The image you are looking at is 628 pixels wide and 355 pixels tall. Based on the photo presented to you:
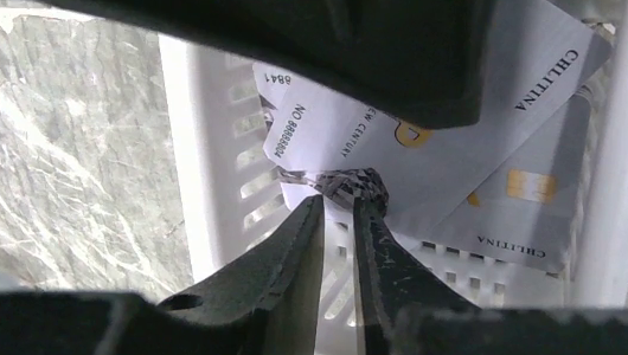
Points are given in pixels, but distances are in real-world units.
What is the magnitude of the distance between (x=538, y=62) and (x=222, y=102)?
3.29 inches

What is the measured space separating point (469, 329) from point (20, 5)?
0.23 metres

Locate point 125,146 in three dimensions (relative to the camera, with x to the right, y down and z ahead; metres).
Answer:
(-0.074, -0.013, 0.210)

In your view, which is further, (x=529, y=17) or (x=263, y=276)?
(x=529, y=17)

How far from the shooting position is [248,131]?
0.15m

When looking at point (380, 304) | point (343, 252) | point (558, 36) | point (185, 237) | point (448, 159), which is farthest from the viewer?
point (185, 237)

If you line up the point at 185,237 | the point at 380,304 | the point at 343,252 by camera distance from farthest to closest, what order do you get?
1. the point at 185,237
2. the point at 343,252
3. the point at 380,304

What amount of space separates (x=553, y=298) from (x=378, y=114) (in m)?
0.07

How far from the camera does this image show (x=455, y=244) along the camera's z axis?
0.474 ft

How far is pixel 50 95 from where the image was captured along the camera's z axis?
22.2cm

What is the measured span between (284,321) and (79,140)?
176 millimetres

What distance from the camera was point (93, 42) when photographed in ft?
0.65

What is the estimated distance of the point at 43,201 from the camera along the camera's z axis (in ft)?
0.83

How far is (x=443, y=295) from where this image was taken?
0.260ft

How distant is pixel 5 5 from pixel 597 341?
0.25 meters

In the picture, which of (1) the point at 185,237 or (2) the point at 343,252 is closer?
(2) the point at 343,252

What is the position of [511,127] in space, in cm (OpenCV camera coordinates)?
(5.0, -1.3, 12.5)

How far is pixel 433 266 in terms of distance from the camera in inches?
5.97

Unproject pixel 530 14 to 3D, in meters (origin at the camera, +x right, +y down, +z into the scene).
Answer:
(0.050, -0.038, 0.112)

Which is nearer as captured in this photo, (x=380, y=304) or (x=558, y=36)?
(x=380, y=304)

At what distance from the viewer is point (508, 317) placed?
33 millimetres

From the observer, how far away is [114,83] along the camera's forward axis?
20.0 centimetres

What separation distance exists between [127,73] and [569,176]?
0.513 ft
